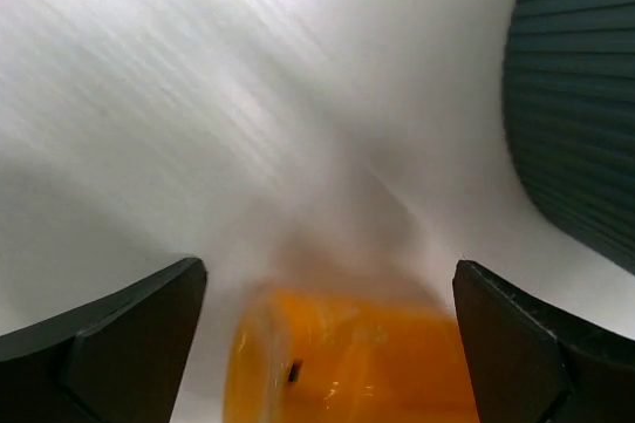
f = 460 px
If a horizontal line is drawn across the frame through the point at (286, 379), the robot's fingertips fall above it.
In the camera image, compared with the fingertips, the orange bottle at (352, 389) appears lower.
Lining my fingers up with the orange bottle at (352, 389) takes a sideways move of 0.3in right.
